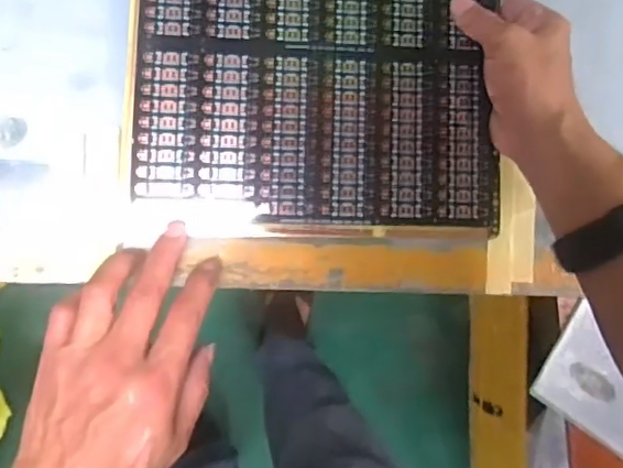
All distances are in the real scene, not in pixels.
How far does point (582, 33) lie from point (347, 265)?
10.75 inches

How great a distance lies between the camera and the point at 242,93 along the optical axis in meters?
0.412

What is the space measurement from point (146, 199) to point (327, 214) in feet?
0.395

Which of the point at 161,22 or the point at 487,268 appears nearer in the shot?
the point at 161,22

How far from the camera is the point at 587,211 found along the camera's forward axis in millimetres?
363

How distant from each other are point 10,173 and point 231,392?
989mm

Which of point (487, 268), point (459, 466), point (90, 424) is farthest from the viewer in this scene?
point (459, 466)

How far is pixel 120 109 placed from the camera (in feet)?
1.334

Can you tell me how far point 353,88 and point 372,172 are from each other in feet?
0.194

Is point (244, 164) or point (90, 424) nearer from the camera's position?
point (90, 424)

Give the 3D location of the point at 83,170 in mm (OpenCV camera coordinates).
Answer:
(-149, -44, 409)

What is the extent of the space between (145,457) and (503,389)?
0.874m

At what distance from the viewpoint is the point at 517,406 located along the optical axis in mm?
1078

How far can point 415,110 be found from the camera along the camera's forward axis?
42.1 centimetres

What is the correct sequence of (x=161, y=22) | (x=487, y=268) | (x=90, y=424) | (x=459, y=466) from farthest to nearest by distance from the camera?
(x=459, y=466) → (x=487, y=268) → (x=161, y=22) → (x=90, y=424)

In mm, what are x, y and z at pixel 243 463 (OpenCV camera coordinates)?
(-121, 406, 1222)

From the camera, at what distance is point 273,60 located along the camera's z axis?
412 millimetres

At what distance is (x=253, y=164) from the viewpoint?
41.6 centimetres

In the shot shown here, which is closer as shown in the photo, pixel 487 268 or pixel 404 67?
pixel 404 67

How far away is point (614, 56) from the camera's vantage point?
1.551ft

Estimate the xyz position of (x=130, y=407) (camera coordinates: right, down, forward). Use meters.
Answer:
(-0.098, 0.091, 0.361)

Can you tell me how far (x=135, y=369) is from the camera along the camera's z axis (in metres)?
0.365

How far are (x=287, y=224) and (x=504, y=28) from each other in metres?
0.192
